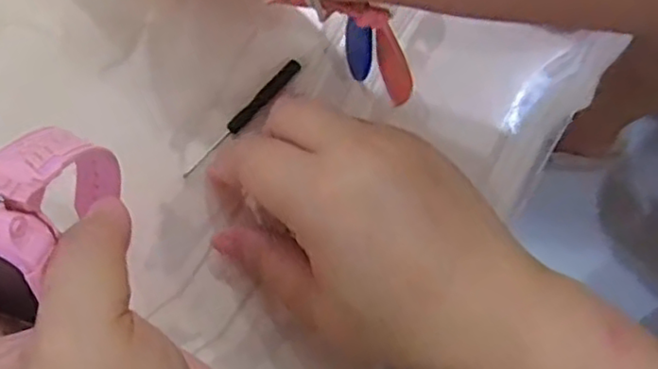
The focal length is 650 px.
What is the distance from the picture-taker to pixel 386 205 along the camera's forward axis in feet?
0.722

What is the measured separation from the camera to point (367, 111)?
30.8 centimetres

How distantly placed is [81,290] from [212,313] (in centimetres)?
11.1

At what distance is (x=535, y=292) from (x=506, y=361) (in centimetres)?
2.5

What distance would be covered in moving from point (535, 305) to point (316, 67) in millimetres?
150

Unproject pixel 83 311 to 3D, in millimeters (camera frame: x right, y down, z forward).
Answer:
(-66, 34, 166)

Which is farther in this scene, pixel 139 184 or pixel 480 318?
pixel 139 184

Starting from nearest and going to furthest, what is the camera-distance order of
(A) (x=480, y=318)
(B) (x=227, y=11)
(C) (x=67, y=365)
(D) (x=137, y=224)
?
1. (C) (x=67, y=365)
2. (A) (x=480, y=318)
3. (D) (x=137, y=224)
4. (B) (x=227, y=11)

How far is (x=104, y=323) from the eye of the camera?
16.6cm

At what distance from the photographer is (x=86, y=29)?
0.307 meters

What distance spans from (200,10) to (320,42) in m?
0.060

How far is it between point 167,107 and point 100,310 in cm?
15.1

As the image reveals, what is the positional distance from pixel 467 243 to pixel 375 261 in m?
0.033

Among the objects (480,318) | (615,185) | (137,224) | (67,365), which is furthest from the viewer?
(615,185)

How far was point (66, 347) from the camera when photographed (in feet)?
0.527

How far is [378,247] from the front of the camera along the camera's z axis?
21.6 centimetres

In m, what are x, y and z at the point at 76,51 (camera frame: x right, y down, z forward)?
(-0.123, -0.065, 0.305)

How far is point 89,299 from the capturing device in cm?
16.8

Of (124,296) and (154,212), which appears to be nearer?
(124,296)

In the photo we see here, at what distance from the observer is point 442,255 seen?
0.723 feet

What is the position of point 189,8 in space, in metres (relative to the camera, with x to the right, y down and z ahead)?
(-0.068, -0.085, 0.310)

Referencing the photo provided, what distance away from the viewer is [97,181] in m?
0.261
